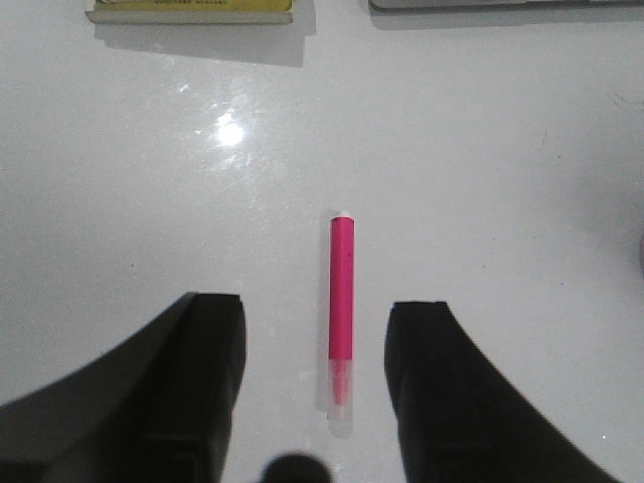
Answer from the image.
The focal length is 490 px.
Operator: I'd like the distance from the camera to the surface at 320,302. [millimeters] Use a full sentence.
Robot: The surface at 320,302 lies at roughly 328mm from the camera.
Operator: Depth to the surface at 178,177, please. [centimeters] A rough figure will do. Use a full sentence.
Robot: The surface at 178,177 lies at roughly 35cm from the camera.
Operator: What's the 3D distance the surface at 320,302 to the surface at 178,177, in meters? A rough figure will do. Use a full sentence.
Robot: Taking depth into account, the surface at 320,302 and the surface at 178,177 are 0.13m apart.
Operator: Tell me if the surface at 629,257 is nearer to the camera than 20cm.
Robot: no
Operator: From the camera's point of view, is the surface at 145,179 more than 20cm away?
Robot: yes
